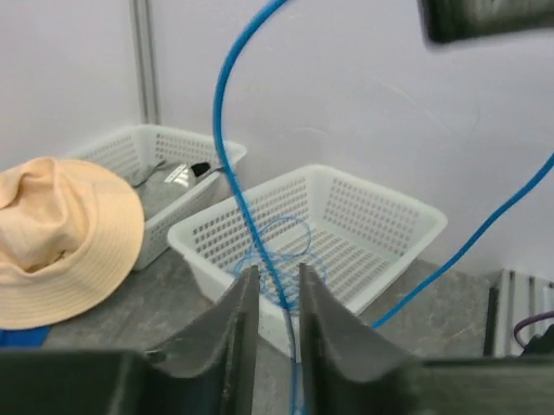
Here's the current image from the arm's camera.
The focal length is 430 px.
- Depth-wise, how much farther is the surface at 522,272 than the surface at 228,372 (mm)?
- ~630 mm.
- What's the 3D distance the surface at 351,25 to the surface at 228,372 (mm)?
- ~673 mm.
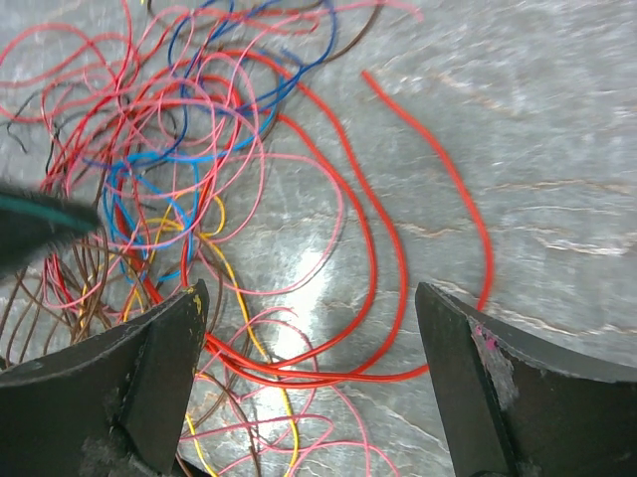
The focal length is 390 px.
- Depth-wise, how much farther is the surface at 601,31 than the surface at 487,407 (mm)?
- ~109 mm.
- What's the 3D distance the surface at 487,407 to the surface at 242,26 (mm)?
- ~270 mm.
